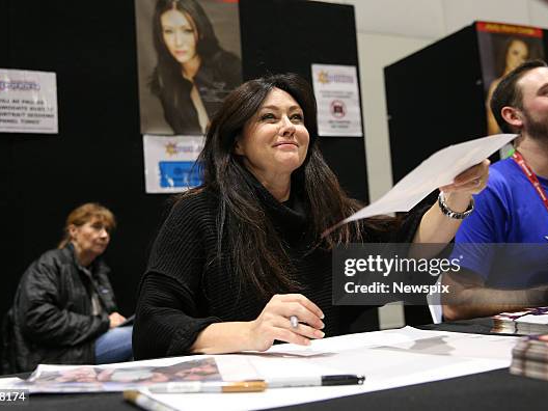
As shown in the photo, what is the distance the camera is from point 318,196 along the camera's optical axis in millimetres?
1822

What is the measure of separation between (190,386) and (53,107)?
2.96m

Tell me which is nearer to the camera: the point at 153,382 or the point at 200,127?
the point at 153,382

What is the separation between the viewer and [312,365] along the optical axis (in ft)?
3.09

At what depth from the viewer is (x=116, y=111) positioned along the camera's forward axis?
3.60 meters

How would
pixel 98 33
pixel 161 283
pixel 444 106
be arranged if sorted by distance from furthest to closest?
pixel 444 106 → pixel 98 33 → pixel 161 283

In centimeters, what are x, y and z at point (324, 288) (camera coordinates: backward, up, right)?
(-170, -21, 13)

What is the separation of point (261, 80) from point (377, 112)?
417 cm

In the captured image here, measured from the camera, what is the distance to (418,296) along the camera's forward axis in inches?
53.1

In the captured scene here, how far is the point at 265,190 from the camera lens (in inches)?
67.6

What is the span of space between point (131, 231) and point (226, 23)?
4.37 ft

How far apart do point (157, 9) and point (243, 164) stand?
218 cm

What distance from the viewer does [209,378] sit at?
0.84 m

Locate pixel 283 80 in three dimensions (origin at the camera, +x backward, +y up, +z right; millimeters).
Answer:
(-1859, 354, 28)

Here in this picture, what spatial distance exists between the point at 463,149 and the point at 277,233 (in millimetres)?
754

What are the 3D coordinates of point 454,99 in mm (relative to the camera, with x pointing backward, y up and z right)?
(-4412, 714, 1209)

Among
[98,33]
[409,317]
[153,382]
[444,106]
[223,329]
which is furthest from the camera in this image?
[444,106]

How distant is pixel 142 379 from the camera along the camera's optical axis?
33.8 inches

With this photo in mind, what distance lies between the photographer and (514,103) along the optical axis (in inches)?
98.1

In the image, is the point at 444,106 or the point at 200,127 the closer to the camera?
the point at 200,127

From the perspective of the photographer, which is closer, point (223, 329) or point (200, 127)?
point (223, 329)

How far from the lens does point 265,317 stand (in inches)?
44.8

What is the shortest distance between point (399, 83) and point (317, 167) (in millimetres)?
3274
